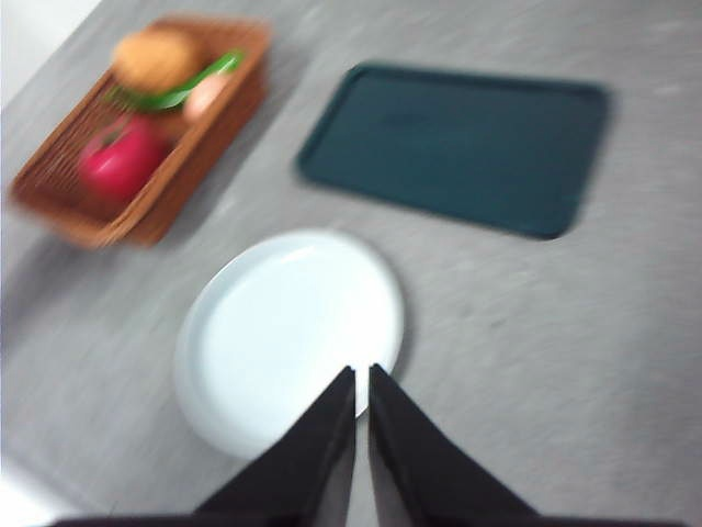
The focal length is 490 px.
I'd like the distance from the camera to the tomato at 119,157. In centimetres, please. -> about 48.9 centimetres
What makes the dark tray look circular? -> The dark tray isn't circular; it is rectangular with rounded corners.
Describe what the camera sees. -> A pale plate and a dark rectangular tray, both empty, sit on a grey surface. To the upper left is a brown basket holding a red item, a long green item and other rounded food-like items. Dark gripper fingers reach in from the bottom edge.
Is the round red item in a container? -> Yes, the round red item is in the brown basket.
Give me the range from the camera to the spot at 433,52. In centimetres, please. -> about 52.4 centimetres
Could you work out the distance between the spot at 671,447 and the tomato at 119,157? In centimetres, please. -> about 51.2 centimetres
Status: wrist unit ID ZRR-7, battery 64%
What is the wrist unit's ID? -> ZRR-7
How far does the white plate at 287,335 sit from the spot at 498,55? In centimetres, please. -> about 34.3 centimetres
